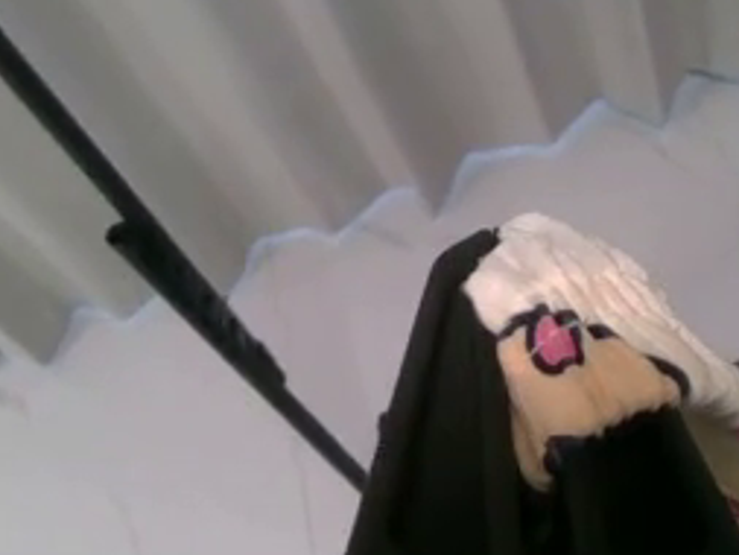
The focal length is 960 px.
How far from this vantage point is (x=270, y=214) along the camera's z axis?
67.80 inches

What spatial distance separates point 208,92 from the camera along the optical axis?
148.7 cm

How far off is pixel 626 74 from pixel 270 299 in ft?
2.375

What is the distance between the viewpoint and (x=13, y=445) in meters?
1.704

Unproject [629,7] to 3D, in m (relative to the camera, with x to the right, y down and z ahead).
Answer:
(0.402, -0.414, 1.438)

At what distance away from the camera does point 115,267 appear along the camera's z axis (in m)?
1.713

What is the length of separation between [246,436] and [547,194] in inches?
25.31

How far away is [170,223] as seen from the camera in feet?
5.329

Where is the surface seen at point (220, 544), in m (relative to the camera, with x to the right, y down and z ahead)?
(-0.221, 0.406, 1.447)

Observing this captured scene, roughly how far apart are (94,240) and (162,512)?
1.572 ft

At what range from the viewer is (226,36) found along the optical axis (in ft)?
4.597

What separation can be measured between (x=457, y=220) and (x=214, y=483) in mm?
593

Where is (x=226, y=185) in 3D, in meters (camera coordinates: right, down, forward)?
(-0.241, -0.156, 1.652)

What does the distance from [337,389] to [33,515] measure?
55.3cm

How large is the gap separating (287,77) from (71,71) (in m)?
0.316

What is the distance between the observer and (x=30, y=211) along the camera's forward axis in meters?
1.592

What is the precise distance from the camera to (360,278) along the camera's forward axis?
165.1 cm

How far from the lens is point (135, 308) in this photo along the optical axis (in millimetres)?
1788
